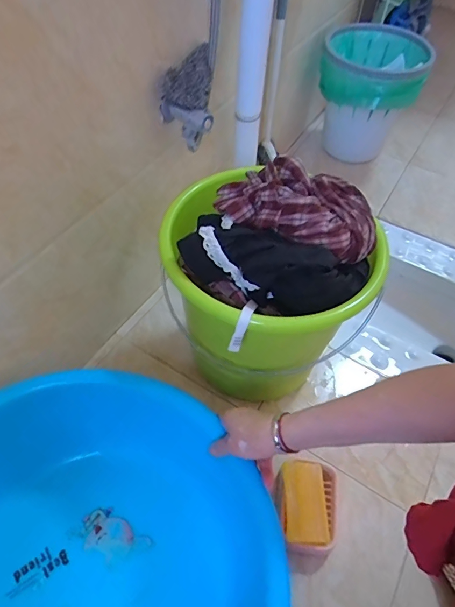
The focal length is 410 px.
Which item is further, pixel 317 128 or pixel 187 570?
pixel 317 128

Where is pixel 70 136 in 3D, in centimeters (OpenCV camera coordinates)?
(-19.5, -20.7, 51.5)

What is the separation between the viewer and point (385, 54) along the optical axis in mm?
1044

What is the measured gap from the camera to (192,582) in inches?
22.35

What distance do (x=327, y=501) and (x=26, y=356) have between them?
50.8 cm

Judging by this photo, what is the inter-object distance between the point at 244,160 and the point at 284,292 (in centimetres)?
43.8

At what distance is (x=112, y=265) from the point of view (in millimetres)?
717

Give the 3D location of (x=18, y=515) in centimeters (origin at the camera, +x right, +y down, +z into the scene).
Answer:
(-30.4, 30.7, 60.1)

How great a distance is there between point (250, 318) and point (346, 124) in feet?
2.652

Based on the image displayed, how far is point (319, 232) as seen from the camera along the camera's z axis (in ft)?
1.725

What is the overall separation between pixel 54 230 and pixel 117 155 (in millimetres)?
142

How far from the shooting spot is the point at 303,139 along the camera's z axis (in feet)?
3.781

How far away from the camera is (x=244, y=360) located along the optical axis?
2.010 feet

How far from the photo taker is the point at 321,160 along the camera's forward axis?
118.7cm

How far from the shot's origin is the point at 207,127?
643mm

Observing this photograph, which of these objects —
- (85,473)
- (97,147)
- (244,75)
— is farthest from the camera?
(244,75)

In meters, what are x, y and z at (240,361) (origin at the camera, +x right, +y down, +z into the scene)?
(0.020, 0.087, 0.621)

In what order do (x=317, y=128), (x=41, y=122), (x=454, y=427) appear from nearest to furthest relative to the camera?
1. (x=454, y=427)
2. (x=41, y=122)
3. (x=317, y=128)

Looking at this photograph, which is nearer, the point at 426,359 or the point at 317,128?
the point at 426,359

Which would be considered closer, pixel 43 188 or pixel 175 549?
pixel 43 188

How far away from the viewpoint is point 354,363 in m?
0.815

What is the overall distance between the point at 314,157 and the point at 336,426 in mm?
939

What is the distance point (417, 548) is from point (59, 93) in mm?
588
